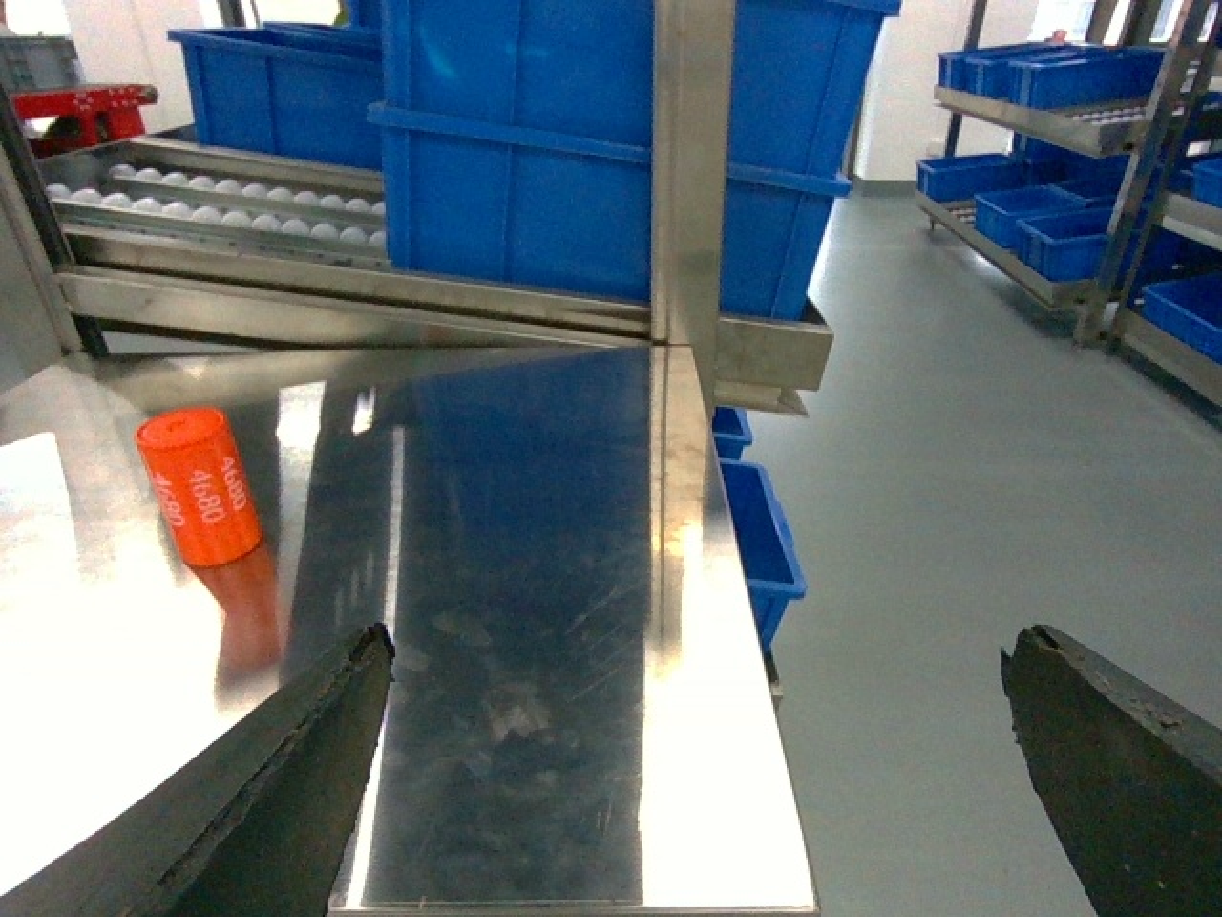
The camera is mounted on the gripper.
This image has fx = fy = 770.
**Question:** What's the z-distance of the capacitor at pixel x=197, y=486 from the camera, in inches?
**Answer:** Depth: 16.7 inches.

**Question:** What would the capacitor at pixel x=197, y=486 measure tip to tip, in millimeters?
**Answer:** I make the capacitor at pixel x=197, y=486 about 94 millimeters.

